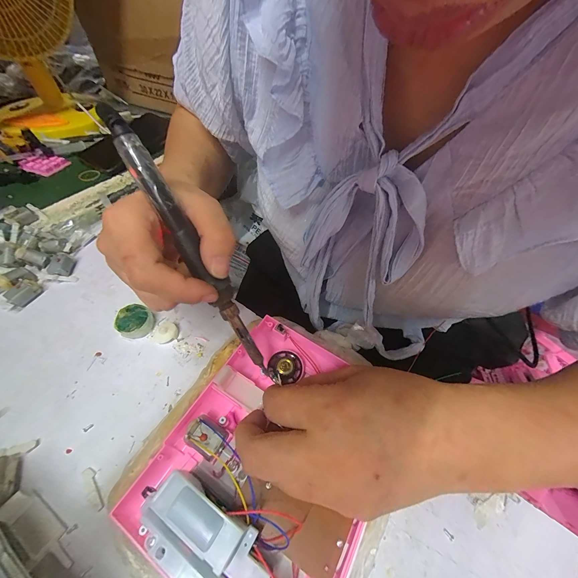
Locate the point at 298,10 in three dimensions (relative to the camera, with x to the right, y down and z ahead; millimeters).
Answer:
(6, -167, 159)

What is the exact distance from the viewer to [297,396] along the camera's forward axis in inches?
5.93

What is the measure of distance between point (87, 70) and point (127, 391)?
2.522ft

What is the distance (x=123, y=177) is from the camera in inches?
16.08

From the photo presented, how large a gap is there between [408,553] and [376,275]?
19.5cm

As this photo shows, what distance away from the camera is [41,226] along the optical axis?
33.7cm

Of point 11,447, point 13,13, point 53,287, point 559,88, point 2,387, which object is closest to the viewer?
point 559,88

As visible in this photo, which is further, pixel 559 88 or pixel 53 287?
pixel 53 287

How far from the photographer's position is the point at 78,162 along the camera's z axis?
450mm

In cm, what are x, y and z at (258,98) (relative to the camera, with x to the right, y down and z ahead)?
(-2.4, -15.3, 21.3)

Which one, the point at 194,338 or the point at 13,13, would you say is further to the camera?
the point at 13,13

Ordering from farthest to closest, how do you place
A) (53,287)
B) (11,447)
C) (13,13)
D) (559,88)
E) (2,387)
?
1. (13,13)
2. (53,287)
3. (2,387)
4. (11,447)
5. (559,88)

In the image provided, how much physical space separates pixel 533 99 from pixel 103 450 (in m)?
0.35

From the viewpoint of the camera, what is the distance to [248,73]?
200 mm

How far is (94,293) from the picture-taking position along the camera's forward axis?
0.30 m

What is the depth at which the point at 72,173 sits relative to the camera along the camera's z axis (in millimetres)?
445

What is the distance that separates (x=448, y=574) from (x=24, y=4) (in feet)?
2.67

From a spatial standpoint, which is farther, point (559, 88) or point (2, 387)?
point (2, 387)

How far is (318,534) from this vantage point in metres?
0.16

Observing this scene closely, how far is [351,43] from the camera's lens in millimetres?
151

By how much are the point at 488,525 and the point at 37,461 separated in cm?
34.0

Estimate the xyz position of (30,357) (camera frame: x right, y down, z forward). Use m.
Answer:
(-0.245, 0.065, 0.251)

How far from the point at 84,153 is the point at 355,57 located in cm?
50.7
